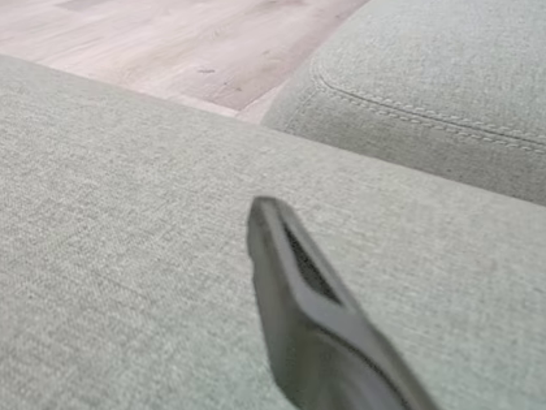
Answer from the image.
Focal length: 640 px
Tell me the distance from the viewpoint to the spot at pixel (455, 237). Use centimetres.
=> Its depth is about 20.0 cm.
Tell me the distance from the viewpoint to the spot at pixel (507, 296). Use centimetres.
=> Its depth is about 17.7 cm.
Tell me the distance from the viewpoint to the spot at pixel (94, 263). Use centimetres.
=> Its depth is about 15.2 cm.
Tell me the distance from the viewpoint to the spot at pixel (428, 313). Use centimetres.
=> Its depth is about 16.1 cm.
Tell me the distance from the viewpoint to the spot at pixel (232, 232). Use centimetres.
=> Its depth is about 17.7 cm.
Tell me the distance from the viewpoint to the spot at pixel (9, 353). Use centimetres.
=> Its depth is about 12.2 cm.
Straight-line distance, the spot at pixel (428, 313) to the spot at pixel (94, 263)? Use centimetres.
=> Close to 7.8 cm.
